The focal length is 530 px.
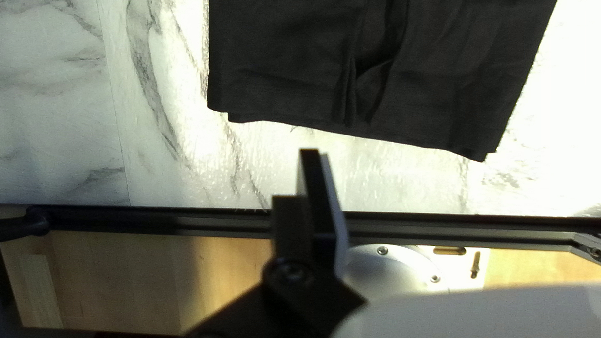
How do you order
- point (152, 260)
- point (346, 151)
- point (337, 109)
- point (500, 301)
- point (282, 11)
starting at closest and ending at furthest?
1. point (500, 301)
2. point (282, 11)
3. point (337, 109)
4. point (346, 151)
5. point (152, 260)

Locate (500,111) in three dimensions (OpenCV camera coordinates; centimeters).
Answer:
(14.8, -4.2, 42.1)

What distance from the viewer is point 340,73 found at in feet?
1.364

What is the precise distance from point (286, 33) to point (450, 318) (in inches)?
13.84

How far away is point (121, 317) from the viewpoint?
56.1 centimetres

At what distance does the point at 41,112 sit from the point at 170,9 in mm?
150

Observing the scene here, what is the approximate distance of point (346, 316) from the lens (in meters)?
0.093

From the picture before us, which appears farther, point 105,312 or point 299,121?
point 105,312

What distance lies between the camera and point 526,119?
1.441 ft

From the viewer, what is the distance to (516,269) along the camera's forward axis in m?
0.499

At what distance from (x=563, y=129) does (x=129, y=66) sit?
13.63 inches

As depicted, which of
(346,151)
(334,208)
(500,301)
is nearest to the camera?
(500,301)

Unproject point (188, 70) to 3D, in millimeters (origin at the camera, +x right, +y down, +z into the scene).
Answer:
(-90, -80, 434)

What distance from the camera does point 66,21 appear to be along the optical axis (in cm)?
42.1

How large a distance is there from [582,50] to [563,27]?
0.024 m

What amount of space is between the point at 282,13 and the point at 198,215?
194mm

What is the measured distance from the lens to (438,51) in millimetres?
407

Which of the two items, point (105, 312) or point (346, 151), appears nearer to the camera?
point (346, 151)

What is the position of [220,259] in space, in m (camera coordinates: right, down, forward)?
(-0.078, 0.087, 0.520)

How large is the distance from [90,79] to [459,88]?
0.294 metres

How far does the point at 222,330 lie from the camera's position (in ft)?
0.322

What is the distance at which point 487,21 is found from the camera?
39.6cm
